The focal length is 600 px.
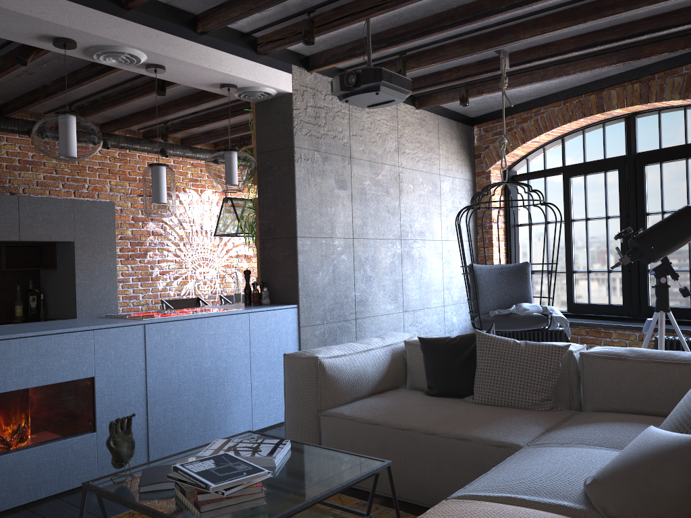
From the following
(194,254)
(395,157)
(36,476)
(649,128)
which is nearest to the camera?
(36,476)

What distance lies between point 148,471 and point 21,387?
1.23m

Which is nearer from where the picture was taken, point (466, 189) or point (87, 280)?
point (87, 280)

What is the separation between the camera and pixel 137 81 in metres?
5.04

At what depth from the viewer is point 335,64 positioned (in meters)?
4.42

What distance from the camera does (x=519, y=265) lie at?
4826mm

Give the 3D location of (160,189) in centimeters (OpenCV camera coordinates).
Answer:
(-114, -45, 369)

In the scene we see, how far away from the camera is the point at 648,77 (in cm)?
507

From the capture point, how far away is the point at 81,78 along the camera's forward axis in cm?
466

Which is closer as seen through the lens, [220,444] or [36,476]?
[220,444]

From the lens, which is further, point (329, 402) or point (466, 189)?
point (466, 189)

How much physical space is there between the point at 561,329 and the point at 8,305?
5218mm

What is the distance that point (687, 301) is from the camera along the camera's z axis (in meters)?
38.5

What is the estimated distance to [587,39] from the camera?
14.0ft

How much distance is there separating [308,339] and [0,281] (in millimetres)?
3208

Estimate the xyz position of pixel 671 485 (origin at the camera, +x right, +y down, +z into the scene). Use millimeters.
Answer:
(840, 574, 1545)

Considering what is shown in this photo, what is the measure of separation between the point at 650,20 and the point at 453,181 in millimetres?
2596

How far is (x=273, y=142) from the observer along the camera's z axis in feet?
15.0

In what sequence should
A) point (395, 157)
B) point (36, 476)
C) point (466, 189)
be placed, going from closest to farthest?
1. point (36, 476)
2. point (395, 157)
3. point (466, 189)

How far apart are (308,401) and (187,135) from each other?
490 cm

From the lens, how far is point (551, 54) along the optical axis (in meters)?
4.43

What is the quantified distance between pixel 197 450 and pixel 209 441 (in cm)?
148

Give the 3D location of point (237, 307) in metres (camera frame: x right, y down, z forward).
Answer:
(-0.77, 0.32, 4.29)
